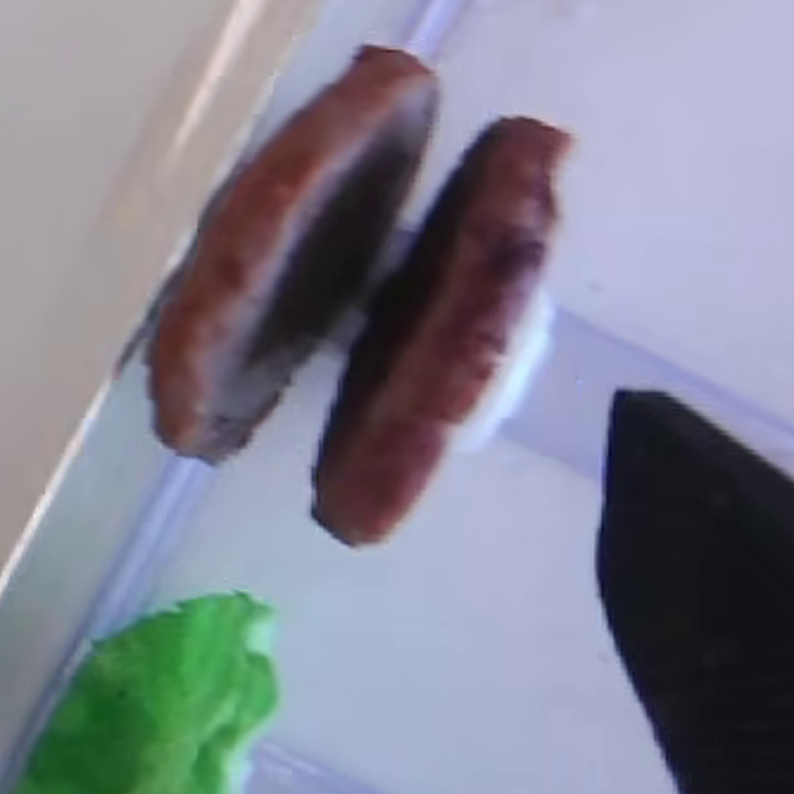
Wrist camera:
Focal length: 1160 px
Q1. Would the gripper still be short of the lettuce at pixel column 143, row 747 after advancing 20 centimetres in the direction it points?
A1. no

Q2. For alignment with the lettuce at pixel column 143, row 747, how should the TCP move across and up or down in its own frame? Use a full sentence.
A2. The alignment correction needed for the lettuce at pixel column 143, row 747 in the end effector's frame is 29 millimetres left and 130 millimetres down.

